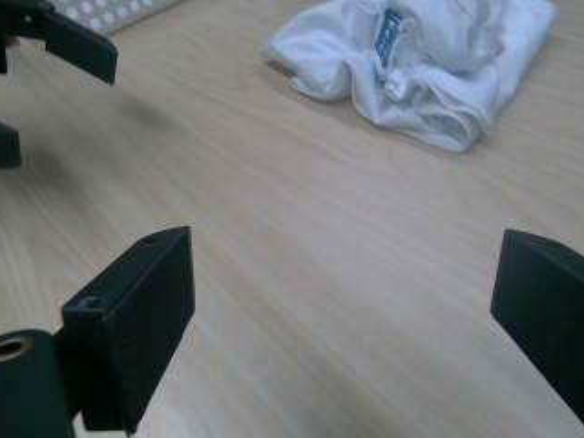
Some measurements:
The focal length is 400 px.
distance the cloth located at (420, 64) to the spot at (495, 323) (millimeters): 150
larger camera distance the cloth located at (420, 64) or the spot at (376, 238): cloth located at (420, 64)
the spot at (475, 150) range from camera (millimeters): 216
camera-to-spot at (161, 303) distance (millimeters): 81
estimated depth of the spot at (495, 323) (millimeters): 155
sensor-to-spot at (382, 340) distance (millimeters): 159
